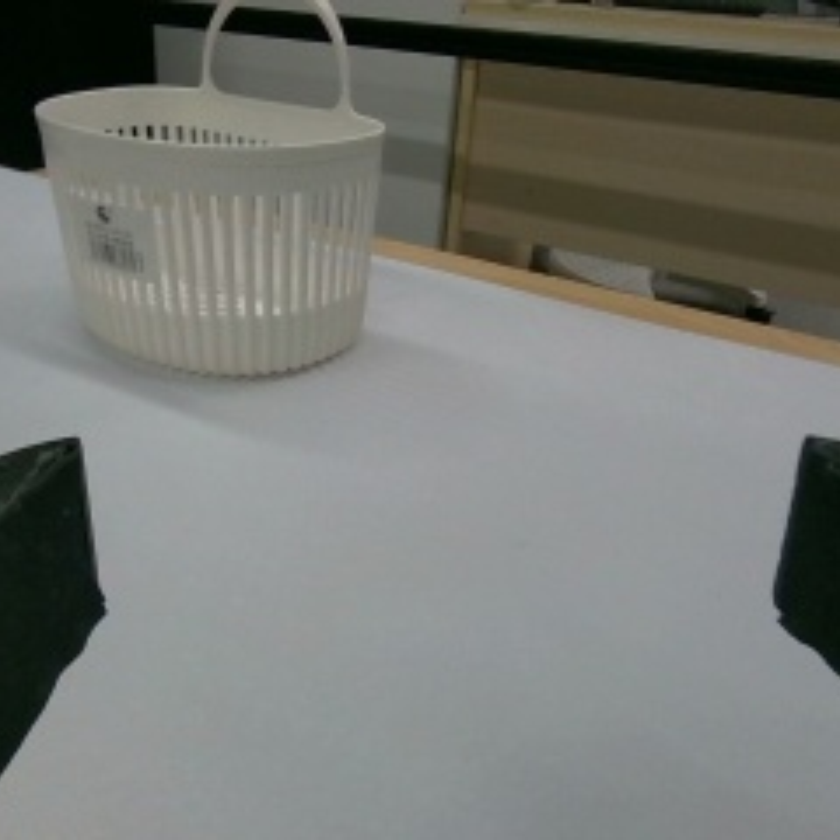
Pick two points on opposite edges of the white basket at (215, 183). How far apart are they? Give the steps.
Physical span ≈ 13.8 cm
Opposite edges: (63, 227), (378, 160)
Span in the image = √((378 - 63)² + (227 - 160)²) = 322 px
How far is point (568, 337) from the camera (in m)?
0.392
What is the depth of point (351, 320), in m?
0.352
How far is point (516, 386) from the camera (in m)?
0.344
